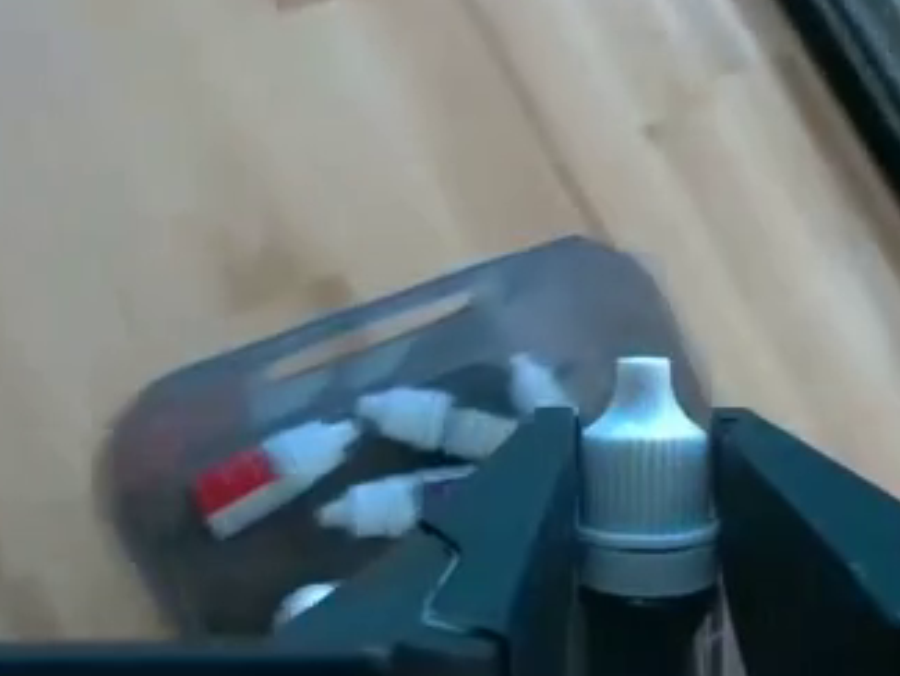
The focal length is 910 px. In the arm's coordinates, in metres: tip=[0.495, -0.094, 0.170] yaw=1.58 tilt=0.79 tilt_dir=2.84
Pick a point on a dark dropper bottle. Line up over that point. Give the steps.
Dark dropper bottle: at (635, 536)
Where the gripper would land: (664, 458)
Offset right in the image ~ -0.008 m
Offset up in the image ~ -0.011 m
Image right, in the arm's axes = (cos(yaw), sin(yaw)) = (cos(1.58), sin(1.58)) = (-0.009, 1.000)
Image up, in the arm's axes = (-sin(yaw), cos(yaw)) = (-1.000, -0.009)
Move = offset right * image right + offset up * image up = -0.008 * (-0.009, 1.000) + (-0.011) * (-1.000, -0.009) = (0.011, -0.008) m
Target = tip + move = (0.495, -0.094) + (0.011, -0.008) = (0.506, -0.102) m
Distance to move = sqrt(0.011**2 + (-0.008)**2) = 0.014 m
Lined up before moving (within 0.02 m)? 0.014 < 0.02, so yes
